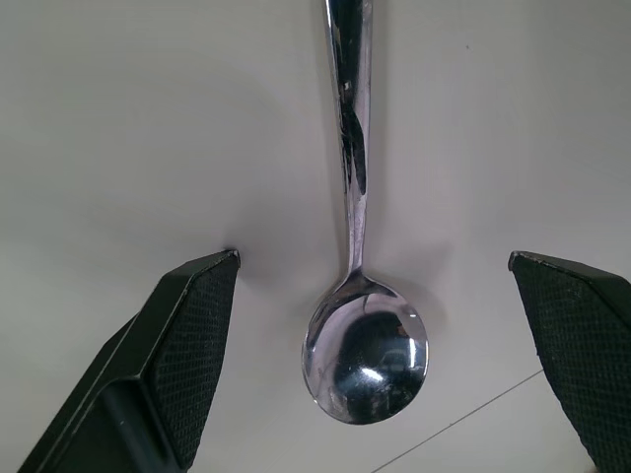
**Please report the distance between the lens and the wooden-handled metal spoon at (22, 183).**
not in the image

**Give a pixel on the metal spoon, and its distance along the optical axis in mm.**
(364, 341), 108 mm

